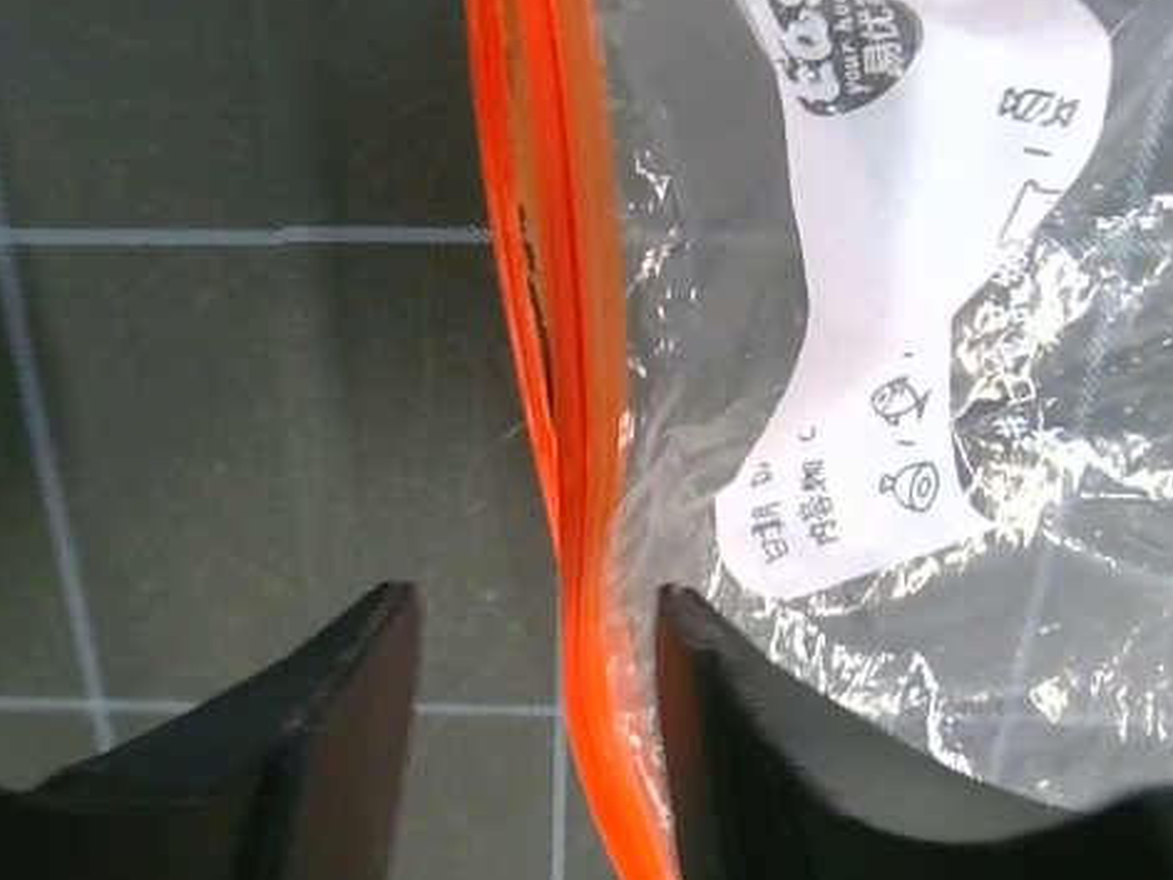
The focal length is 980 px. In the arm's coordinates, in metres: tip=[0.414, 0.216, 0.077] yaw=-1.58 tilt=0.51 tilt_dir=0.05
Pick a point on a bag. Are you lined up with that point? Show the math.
Bag: pixel (913, 222)
Where the gripper would land: (546, 485)
Error right in the picture ~ 0.069 m
Error up in the picture ~ 0.055 m
Picture right, in the arm's axes = (cos(yaw), sin(yaw)) = (cos(-1.58), sin(-1.58)) = (-0.009, -1.000)
Picture up, in the arm's axes = (-sin(yaw), cos(yaw)) = (1.000, -0.009)
Move = error right * picture right + error up * picture up = 0.069 * (-0.009, -1.000) + 0.055 * (1.000, -0.009) = (0.054, -0.069) m
Goal = tip + move = (0.414, 0.216) + (0.054, -0.069) = (0.468, 0.147) m
Length of the move = sqrt(0.054**2 + (-0.069)**2) = 0.088 m
Lined up (within 0.02 m)? 0.088 >= 0.02, so no
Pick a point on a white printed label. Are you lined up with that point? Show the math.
White printed label: pixel (940, 73)
Where the gripper would land: (546, 485)
Error right in the picture ~ 0.069 m
Error up in the picture ~ 0.080 m
Picture right, in the arm's axes = (cos(yaw), sin(yaw)) = (cos(-1.58), sin(-1.58)) = (-0.009, -1.000)
Picture up, in the arm's axes = (-sin(yaw), cos(yaw)) = (1.000, -0.009)
Move = error right * picture right + error up * picture up = 0.069 * (-0.009, -1.000) + 0.080 * (1.000, -0.009) = (0.079, -0.070) m
Goal = tip + move = (0.414, 0.216) + (0.079, -0.070) = (0.493, 0.146) m
Length of the move = sqrt(0.079**2 + (-0.070)**2) = 0.106 m
Lined up (within 0.02 m)? 0.106 >= 0.02, so no
